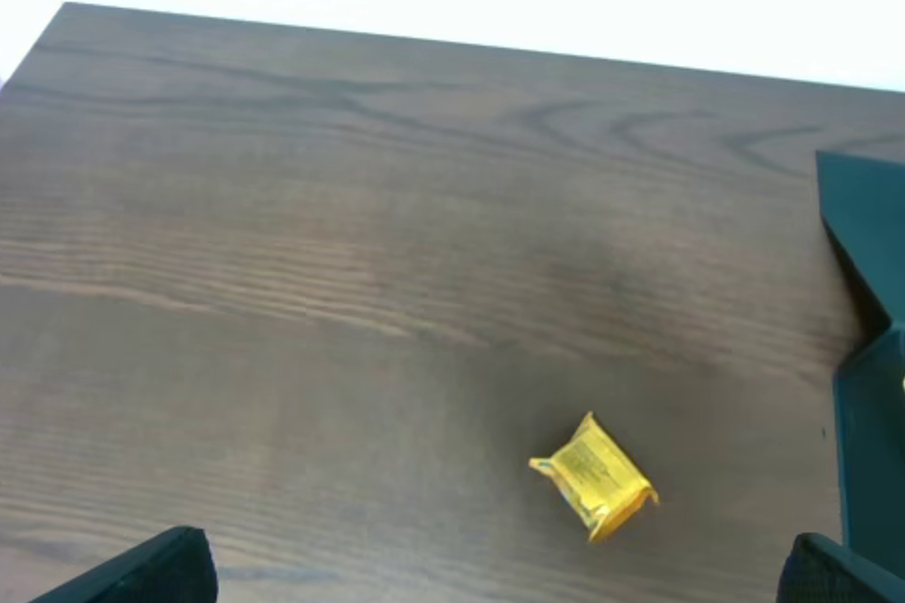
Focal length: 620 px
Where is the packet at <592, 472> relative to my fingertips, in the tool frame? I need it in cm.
Right 6.6 cm, down 18.7 cm, forward 26.1 cm
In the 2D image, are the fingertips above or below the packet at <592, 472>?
Below
